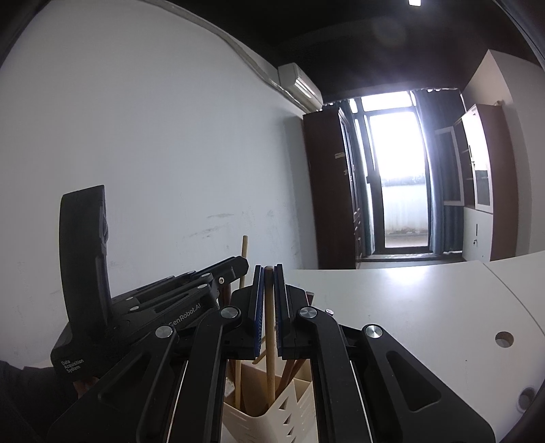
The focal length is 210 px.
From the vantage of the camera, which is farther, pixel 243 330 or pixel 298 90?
pixel 298 90

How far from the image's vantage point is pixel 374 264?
100.78 inches

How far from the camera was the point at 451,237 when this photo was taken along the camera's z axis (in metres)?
2.060

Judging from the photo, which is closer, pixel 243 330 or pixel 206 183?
pixel 243 330

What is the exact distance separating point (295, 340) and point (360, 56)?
9.106 ft

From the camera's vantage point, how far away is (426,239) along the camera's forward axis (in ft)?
8.095

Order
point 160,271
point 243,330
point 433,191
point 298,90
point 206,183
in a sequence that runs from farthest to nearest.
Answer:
point 433,191 → point 298,90 → point 206,183 → point 160,271 → point 243,330

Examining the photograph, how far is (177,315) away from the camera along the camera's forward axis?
94mm

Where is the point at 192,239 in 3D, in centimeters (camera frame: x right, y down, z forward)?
(-36.3, 7.5, 88.6)

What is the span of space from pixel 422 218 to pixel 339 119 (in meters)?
1.897

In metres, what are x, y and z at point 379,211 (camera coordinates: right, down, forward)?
(1.529, -0.160, 2.753)

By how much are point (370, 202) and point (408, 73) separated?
77.33 inches

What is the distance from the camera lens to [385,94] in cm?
237.8

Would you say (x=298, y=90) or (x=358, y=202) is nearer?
(x=298, y=90)

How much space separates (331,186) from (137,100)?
1842 millimetres

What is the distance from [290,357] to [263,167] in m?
1.413

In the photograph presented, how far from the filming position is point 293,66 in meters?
1.630

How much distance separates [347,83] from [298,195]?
180.0 cm

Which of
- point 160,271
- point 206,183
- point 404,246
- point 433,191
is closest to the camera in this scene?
point 160,271

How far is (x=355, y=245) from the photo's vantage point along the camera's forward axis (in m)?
2.036

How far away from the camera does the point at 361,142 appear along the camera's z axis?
8.970ft

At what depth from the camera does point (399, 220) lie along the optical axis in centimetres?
267.7

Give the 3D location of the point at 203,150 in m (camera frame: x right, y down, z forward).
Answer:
(-0.346, -0.356, 0.954)
